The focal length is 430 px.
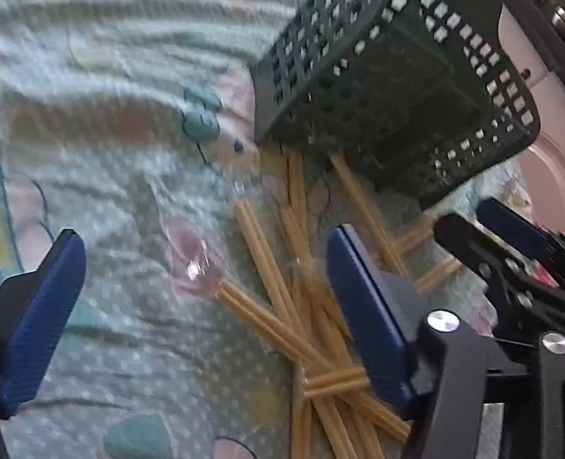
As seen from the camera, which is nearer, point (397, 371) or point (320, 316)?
point (397, 371)

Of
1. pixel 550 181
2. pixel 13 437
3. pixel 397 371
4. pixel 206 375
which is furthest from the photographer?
pixel 550 181

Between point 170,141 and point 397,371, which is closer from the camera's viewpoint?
point 397,371

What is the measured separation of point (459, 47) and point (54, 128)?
258 millimetres

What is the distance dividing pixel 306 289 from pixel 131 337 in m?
0.09

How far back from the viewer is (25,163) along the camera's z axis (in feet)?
0.49

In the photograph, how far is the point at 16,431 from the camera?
0.379ft

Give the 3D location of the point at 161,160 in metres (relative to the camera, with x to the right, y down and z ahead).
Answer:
(-0.057, -0.032, 0.195)

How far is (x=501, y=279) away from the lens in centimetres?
16.4

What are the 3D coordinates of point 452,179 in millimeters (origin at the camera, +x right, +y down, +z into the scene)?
(131, -32, 309)

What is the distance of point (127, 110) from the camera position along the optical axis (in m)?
0.19

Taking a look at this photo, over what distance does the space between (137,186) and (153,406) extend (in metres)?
0.10

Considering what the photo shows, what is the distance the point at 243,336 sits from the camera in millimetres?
188

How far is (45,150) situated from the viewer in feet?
0.52

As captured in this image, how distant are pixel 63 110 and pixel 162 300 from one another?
9.6 centimetres

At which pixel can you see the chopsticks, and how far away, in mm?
[311,337], 213 mm

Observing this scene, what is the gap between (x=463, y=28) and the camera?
0.26 m

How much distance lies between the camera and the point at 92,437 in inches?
5.19
